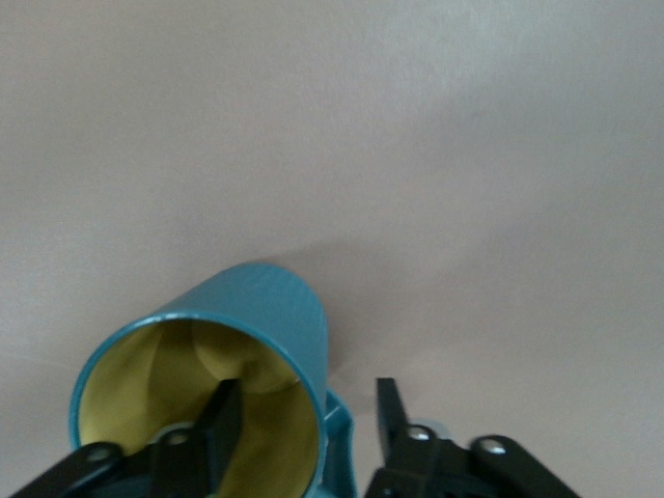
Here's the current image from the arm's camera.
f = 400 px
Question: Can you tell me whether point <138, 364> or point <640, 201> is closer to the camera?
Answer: point <138, 364>

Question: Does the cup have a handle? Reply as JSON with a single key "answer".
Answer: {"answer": "yes"}

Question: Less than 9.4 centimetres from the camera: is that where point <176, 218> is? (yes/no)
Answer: no

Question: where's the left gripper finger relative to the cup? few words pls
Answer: inside the cup's opening

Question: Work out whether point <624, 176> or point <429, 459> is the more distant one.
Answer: point <624, 176>

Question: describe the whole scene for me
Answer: A blue mug with a yellow interior lies on its side on a plain, light greyish surface, with its opening facing the camera. Two black gripper fingers with silver screws come in from the bottom edge, the left one reaching into the mug and the right one beyond its handle. The rest of the surface is empty.

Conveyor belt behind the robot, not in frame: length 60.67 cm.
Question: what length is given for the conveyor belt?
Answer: The conveyor belt's length is given as 60.67 cm.

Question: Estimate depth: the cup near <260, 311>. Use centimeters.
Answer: 13.2 centimetres

